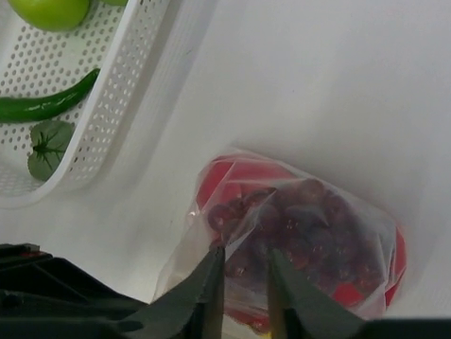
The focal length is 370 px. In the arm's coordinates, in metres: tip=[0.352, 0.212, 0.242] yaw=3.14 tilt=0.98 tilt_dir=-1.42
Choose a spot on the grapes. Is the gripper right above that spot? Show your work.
Grapes: pixel (314, 234)
Going straight down, the gripper lands at: (274, 249)
Error right in the picture: about 0.023 m
Error up in the picture: about 0.009 m
Picture right, in the arm's axes = (cos(yaw), sin(yaw)) = (cos(3.14), sin(3.14)) = (-1.000, 0.002)
Picture up, in the arm's axes = (-sin(yaw), cos(yaw)) = (-0.002, -1.000)
Move = error right * picture right + error up * picture up = 0.023 * (-1.000, 0.002) + 0.009 * (-0.002, -1.000) = (-0.023, -0.009) m
Target = tip + move = (0.352, 0.212) + (-0.023, -0.009) = (0.329, 0.203) m
Length of the move = sqrt((-0.023)^2 + (-0.009)^2) = 0.025 m
Lined up (within 0.02 m)? 0.025 >= 0.02, so no
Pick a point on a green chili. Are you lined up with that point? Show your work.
Green chili: pixel (32, 103)
Going straight down, the gripper lands at: (274, 249)
Error right in the picture: about -0.295 m
Error up in the picture: about 0.162 m
Picture right, in the arm's axes = (cos(yaw), sin(yaw)) = (cos(3.14), sin(3.14)) = (-1.000, 0.002)
Picture up, in the arm's axes = (-sin(yaw), cos(yaw)) = (-0.002, -1.000)
Move = error right * picture right + error up * picture up = -0.295 * (-1.000, 0.002) + 0.162 * (-0.002, -1.000) = (0.295, -0.163) m
Target = tip + move = (0.352, 0.212) + (0.295, -0.163) = (0.647, 0.049) m
Length of the move = sqrt(0.295^2 + (-0.163)^2) = 0.337 m
Lined up (within 0.02 m)? 0.337 >= 0.02, so no
